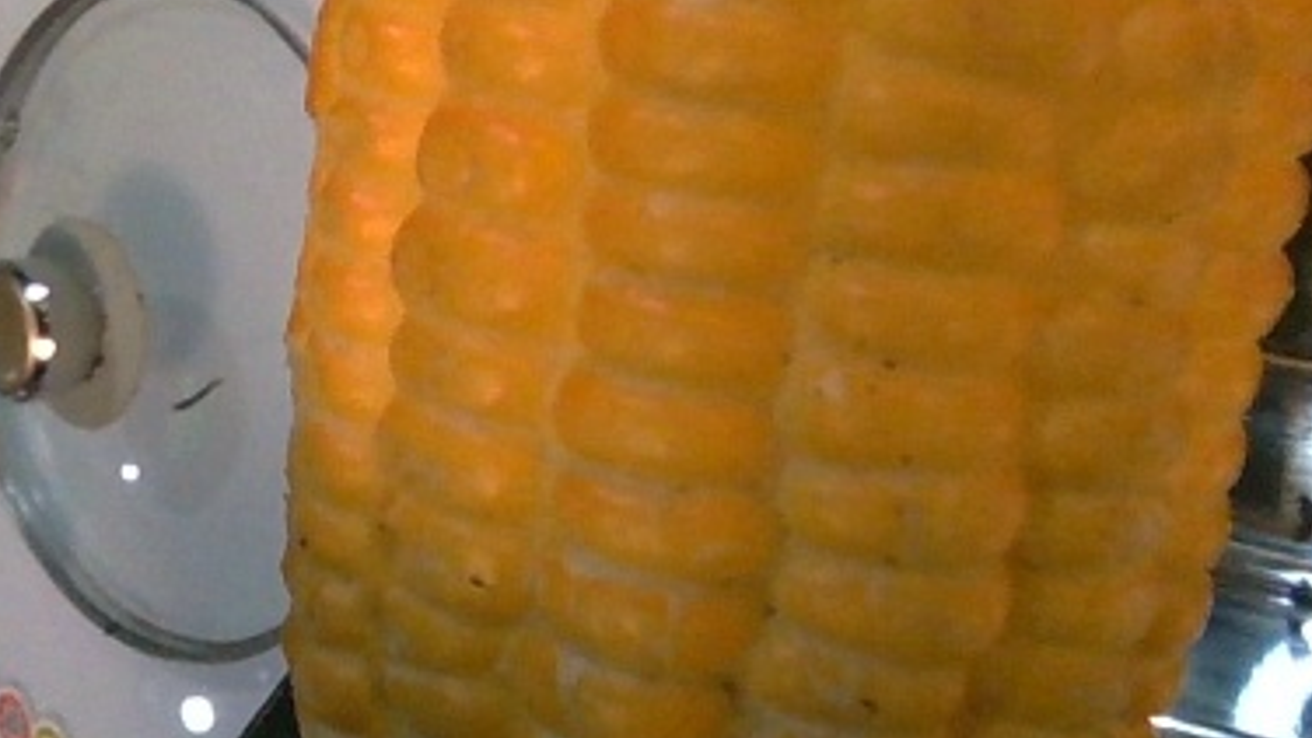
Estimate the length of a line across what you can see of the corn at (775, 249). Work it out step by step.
Real size ≈ 4.3 cm
Edges: (314, 202), (1278, 301)
Apparent size = √((1278 - 314)² + (301 - 202)²) = 969 px
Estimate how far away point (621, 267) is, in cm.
5.7
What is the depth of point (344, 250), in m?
0.064
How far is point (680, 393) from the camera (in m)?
0.057
